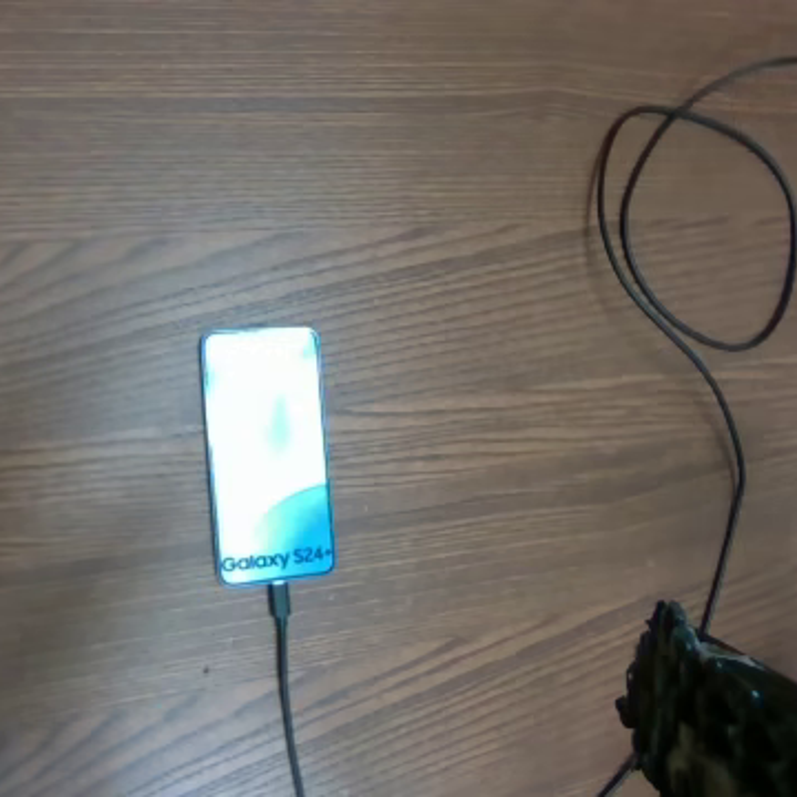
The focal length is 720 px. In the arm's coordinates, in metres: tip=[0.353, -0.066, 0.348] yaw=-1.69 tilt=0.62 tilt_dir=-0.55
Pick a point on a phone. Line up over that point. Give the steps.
Phone: pixel (262, 364)
Where the gripper would land: (132, 511)
Gap right in the picture ≈ 0.077 m
Gap up in the picture ≈ 0.093 m
Picture right, in the arm's axes = (cos(yaw), sin(yaw)) = (cos(-1.69), sin(-1.69)) = (-0.119, -0.993)
Picture up, in the arm's axes = (-sin(yaw), cos(yaw)) = (0.993, -0.119)
Move = gap right × picture right + gap up × picture up = 0.077 × (-0.119, -0.993) + 0.093 × (0.993, -0.119) = (0.083, -0.088) m
New position = tip + move = (0.353, -0.066) + (0.083, -0.088) = (0.436, -0.154) m
Length of the move = √(0.083² + (-0.088)²) = 0.121 m
Already lined up (within 0.02 m)? 0.121 ≥ 0.02, so no
